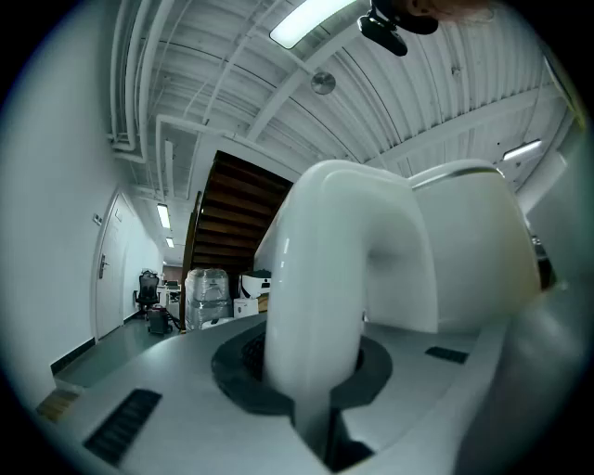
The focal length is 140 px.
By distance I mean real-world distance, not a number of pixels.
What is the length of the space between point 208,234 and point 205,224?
11.03 inches

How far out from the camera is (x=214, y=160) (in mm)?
1554

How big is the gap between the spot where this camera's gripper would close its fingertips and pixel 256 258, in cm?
330.3

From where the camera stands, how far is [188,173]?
1839mm

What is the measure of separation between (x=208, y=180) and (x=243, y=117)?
94.8cm

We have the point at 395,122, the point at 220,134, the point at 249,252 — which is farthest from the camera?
the point at 249,252

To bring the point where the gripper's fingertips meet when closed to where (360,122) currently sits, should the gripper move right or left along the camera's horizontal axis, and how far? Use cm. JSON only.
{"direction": "right", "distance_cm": 82.4}

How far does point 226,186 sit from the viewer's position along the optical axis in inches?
75.40

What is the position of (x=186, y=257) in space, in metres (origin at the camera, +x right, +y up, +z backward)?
(-2.189, -0.375, -2.334)

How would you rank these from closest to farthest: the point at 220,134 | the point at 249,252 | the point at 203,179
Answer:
the point at 220,134 → the point at 203,179 → the point at 249,252

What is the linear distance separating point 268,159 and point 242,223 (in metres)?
1.304

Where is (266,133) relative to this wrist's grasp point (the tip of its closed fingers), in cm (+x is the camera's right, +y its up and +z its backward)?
(-39.5, 140.5, -141.7)

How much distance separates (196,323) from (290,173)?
244.2cm

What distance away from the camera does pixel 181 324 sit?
1965 millimetres

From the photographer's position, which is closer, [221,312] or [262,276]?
[221,312]

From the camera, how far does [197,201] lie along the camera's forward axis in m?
2.163

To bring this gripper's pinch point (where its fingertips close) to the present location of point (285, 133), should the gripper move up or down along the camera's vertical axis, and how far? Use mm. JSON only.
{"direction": "up", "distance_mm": 1409}

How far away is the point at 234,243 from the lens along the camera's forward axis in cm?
266.2

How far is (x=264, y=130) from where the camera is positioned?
58.59 inches

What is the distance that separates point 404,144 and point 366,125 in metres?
0.708

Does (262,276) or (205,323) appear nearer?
(205,323)

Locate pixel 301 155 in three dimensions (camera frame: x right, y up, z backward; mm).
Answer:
(62, 1259, -1936)

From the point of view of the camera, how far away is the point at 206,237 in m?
2.324

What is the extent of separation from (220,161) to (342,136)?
1685 millimetres

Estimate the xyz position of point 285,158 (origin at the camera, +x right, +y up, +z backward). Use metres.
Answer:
(-0.163, 1.121, -1.792)

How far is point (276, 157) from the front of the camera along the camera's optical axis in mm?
1657

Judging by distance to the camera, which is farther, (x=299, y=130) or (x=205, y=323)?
(x=299, y=130)
